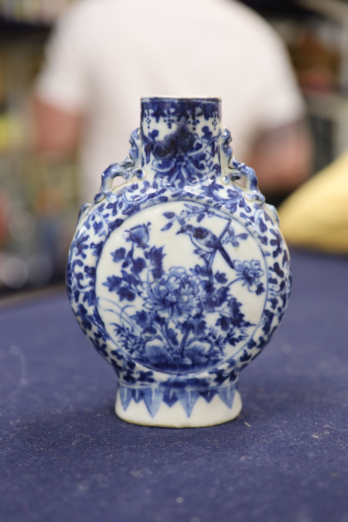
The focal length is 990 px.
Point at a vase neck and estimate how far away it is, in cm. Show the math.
Pixel: (180, 136)
Endpoints: (142, 97), (216, 173)
Size in the image = sqrt((216 - 142)^2 + (173 - 97)^2) = 106 px
Actual size: about 5.6 cm
Distance = focal length * actual size / size in the image = 990 * 5.6 / 106 = 52.3 cm
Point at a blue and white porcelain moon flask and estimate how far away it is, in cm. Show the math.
Pixel: (178, 268)
Endpoints: (178, 425), (181, 98)
Size in the image = sqrt((181 - 178)^2 + (425 - 98)^2) = 327 px
Actual size: about 17.3 cm
Distance = focal length * actual size / size in the image = 990 * 17.3 / 327 = 52.4 cm
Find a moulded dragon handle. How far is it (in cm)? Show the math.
Pixel: (122, 168)
Endpoints: (96, 202), (140, 129)
Size in the image = sqrt((140 - 96)^2 + (202 - 129)^2) = 85 px
Actual size: about 4.6 cm
Distance = focal length * actual size / size in the image = 990 * 4.6 / 85 = 53.6 cm
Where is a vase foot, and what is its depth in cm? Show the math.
Pixel: (179, 414)
Endpoints: (117, 414), (240, 412)
Size in the image = sqrt((240 - 117)^2 + (414 - 412)^2) = 123 px
Actual size: about 6.7 cm
Distance = focal length * actual size / size in the image = 990 * 6.7 / 123 = 53.9 cm
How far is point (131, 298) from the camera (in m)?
0.520
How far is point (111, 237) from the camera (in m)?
0.524
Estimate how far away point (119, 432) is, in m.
0.534
